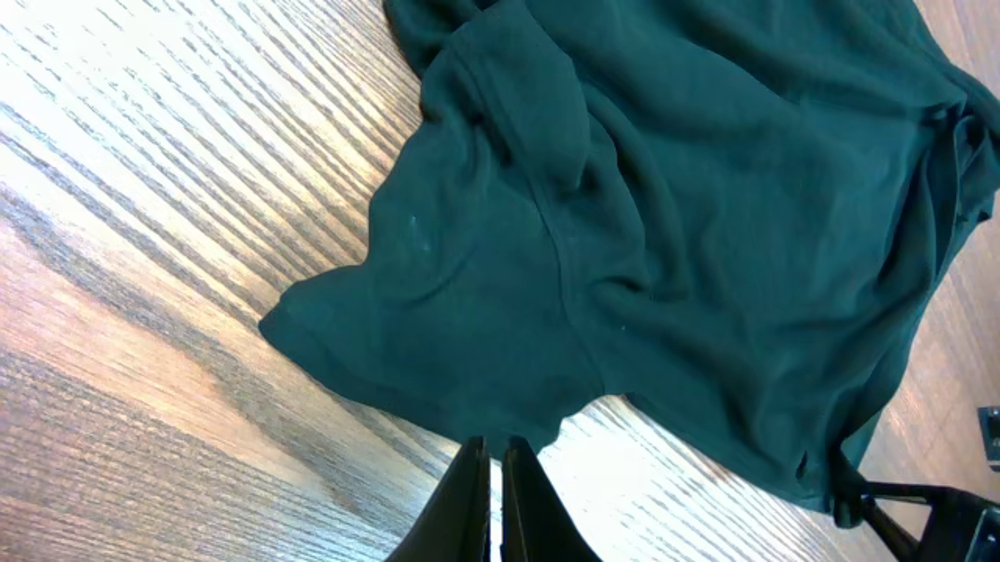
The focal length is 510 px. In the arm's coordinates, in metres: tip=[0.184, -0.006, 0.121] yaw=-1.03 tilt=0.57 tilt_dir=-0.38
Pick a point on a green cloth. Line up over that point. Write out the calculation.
Green cloth: pixel (682, 202)
Where the gripper would land: (356, 329)
Gap right in the picture ~ 0.178 m
Gap up in the picture ~ 0.056 m
Picture right, in the arm's axes = (cos(yaw), sin(yaw)) = (cos(-1.03), sin(-1.03)) = (0.515, -0.857)
Picture up, in the arm's axes = (-sin(yaw), cos(yaw)) = (0.857, 0.515)
Move = gap right * picture right + gap up * picture up = 0.178 * (0.515, -0.857) + 0.056 * (0.857, 0.515) = (0.140, -0.124) m
Goal = tip + move = (0.184, -0.006) + (0.140, -0.124) = (0.324, -0.130) m
Length of the move = sqrt(0.140**2 + (-0.124)**2) = 0.187 m
Lined up already (within 0.02 m)? 0.187 >= 0.02, so no
